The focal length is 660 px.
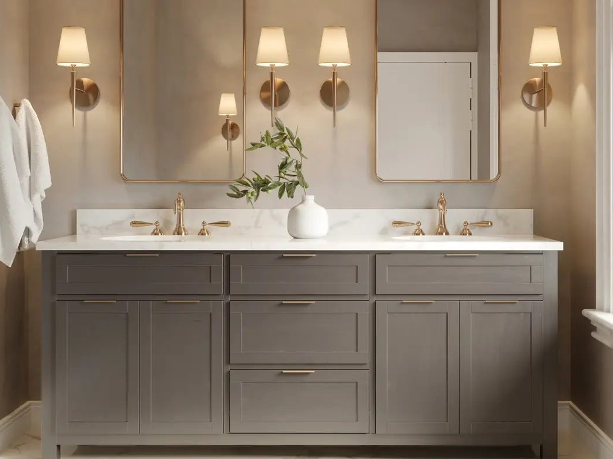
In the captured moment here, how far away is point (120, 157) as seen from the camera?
309 cm

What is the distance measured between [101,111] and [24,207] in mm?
634

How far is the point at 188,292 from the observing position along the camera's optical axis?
8.54 ft

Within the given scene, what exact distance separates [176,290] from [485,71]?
1.72 m

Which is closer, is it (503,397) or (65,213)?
(503,397)

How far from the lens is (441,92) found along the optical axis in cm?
304

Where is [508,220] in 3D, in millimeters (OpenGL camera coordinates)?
(943, 42, -3099)

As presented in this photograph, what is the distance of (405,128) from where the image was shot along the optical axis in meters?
3.07

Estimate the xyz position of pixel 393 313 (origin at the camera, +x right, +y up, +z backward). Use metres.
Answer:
(0.34, -0.33, -2.62)

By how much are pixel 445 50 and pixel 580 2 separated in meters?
0.62

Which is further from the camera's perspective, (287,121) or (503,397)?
(287,121)

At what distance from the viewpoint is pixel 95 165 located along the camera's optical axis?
3104 millimetres

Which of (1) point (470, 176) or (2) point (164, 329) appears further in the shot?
(1) point (470, 176)

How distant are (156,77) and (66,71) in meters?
0.44

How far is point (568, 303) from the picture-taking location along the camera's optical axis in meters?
3.09

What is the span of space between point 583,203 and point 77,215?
2294 millimetres

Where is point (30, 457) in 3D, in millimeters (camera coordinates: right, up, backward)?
(-1154, -953, -2737)

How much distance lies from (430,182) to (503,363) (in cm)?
91

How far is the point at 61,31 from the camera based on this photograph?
3.08m

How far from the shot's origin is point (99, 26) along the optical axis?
10.1 feet

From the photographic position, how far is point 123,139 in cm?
308
